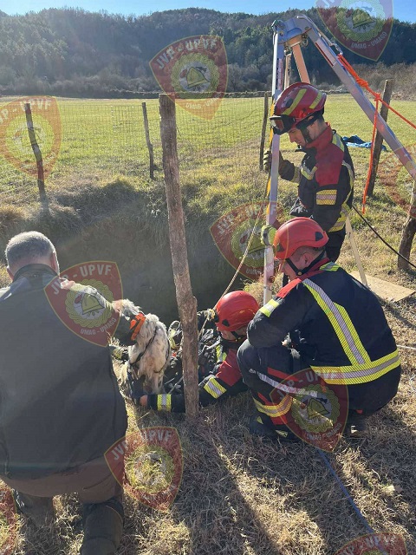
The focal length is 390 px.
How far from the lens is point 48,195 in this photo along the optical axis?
8.55 m

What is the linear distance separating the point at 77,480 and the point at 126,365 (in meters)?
1.50

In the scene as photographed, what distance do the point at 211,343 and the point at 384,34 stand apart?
7.15m

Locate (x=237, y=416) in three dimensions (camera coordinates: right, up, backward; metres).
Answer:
(0.26, -1.23, -3.44)

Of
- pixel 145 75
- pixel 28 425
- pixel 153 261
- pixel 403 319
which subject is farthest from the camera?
pixel 145 75

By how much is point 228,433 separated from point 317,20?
202 ft

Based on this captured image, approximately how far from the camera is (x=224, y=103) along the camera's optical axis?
2031 cm

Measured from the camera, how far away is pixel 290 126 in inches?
136

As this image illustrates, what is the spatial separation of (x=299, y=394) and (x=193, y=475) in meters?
0.99

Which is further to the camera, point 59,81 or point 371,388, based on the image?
point 59,81

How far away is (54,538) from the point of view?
2562 mm

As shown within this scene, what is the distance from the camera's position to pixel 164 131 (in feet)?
8.42

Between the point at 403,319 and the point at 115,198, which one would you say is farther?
the point at 115,198

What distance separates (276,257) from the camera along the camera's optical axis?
2713mm

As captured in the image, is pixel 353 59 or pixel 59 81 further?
pixel 353 59

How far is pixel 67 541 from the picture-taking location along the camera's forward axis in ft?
8.37

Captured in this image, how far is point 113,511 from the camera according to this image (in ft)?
8.10

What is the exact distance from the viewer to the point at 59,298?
2.24 metres

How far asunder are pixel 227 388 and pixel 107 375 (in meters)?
1.33

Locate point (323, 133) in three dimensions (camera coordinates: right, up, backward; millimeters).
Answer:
(1033, 1289, -3480)

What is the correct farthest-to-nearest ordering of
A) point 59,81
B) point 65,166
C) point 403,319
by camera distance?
point 59,81 > point 65,166 > point 403,319

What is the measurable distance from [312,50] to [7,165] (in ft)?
153

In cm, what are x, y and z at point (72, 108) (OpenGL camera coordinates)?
(-686, 852, -1970)
